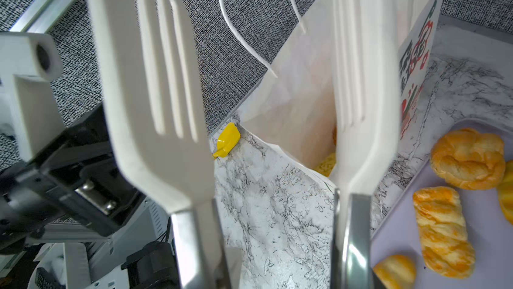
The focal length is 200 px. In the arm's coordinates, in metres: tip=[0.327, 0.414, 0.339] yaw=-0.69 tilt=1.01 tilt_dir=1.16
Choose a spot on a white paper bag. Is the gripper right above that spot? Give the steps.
White paper bag: at (300, 83)
Spot straight below the gripper: (358, 252)
Gap right in the picture ≈ -0.016 m
Gap up in the picture ≈ 0.164 m
Picture right, in the arm's axes = (cos(yaw), sin(yaw)) = (cos(-0.69), sin(-0.69)) = (0.771, -0.637)
Picture up, in the arm's axes = (-sin(yaw), cos(yaw)) = (0.637, 0.771)
Move = gap right × picture right + gap up × picture up = -0.016 × (0.771, -0.637) + 0.164 × (0.637, 0.771) = (0.092, 0.137) m
Goal = tip + move = (0.327, 0.414) + (0.092, 0.137) = (0.419, 0.551) m
Length of the move = √(0.092² + 0.137²) = 0.165 m
Lined up (within 0.02 m)? 0.165 ≥ 0.02, so no
